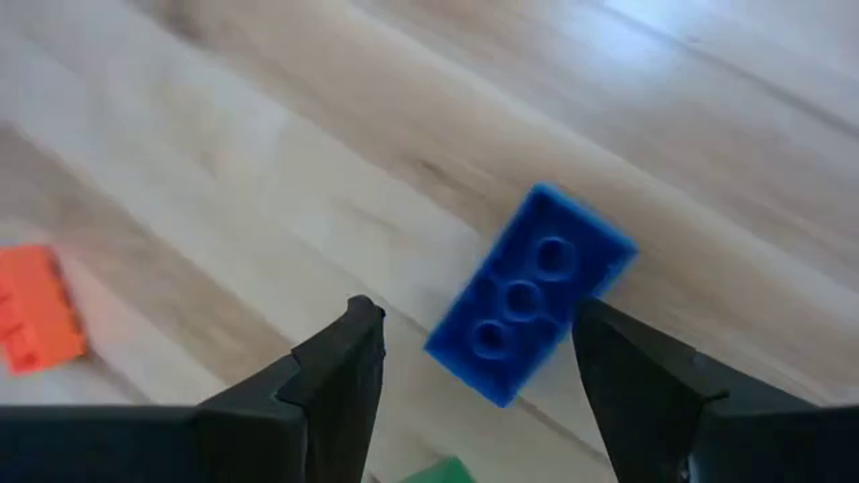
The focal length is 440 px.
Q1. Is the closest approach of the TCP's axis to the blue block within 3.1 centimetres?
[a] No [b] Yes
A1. b

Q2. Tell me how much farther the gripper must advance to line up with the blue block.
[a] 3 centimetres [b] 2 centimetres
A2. b

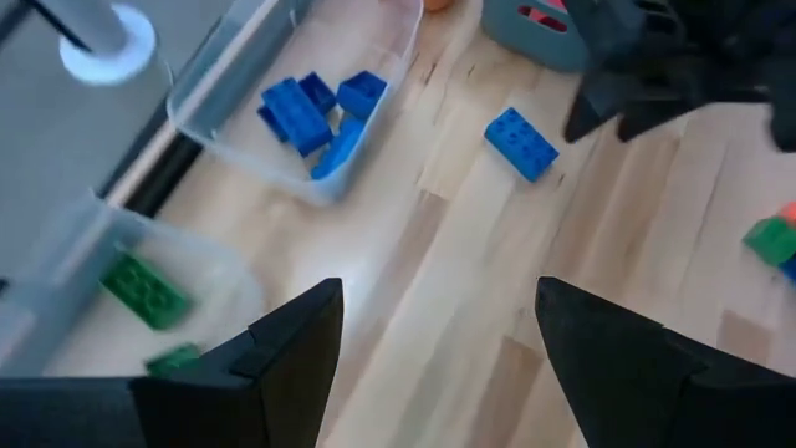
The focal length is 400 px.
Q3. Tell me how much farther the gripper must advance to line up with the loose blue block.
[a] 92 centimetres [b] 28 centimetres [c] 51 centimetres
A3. b

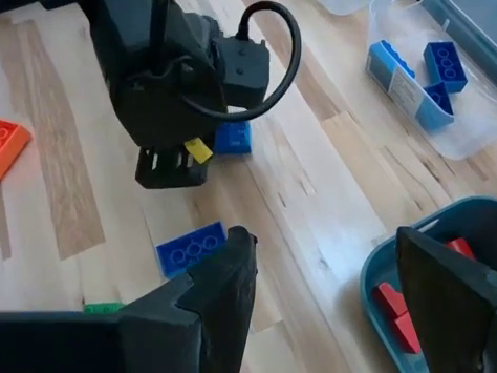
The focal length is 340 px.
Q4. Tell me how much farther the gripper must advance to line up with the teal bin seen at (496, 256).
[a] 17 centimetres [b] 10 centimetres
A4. a

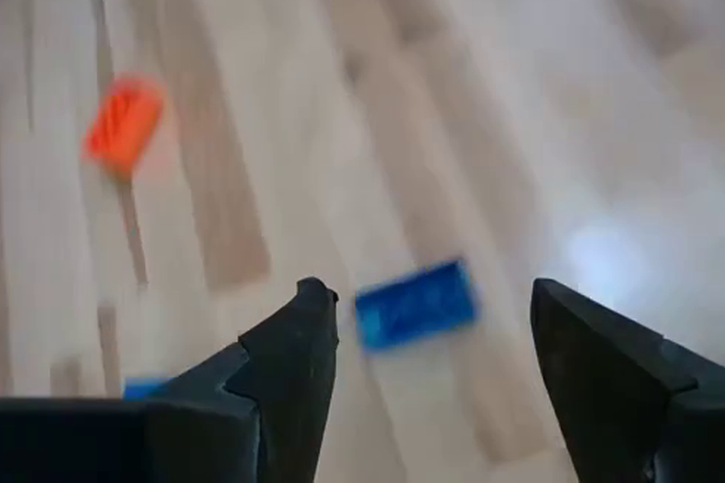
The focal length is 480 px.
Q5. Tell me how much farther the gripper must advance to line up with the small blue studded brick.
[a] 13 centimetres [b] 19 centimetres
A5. a

